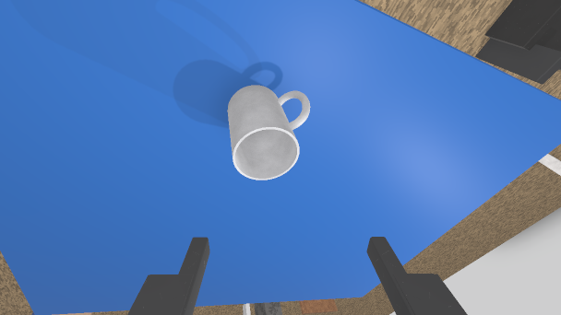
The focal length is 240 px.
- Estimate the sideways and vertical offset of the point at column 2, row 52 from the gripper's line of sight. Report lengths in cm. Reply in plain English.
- It needs 31.4 centimetres left and 7.8 centimetres up.
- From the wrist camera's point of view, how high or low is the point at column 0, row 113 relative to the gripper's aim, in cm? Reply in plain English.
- A correction of 0.5 centimetres up.
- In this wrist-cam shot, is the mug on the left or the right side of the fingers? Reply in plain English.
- Left, I think.
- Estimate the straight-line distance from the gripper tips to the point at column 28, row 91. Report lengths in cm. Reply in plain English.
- That's about 39.2 centimetres.
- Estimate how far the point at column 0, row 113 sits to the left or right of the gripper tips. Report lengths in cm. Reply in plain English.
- Should be 36.2 centimetres left.
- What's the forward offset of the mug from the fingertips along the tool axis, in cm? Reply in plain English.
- I'd say 26.6 centimetres.
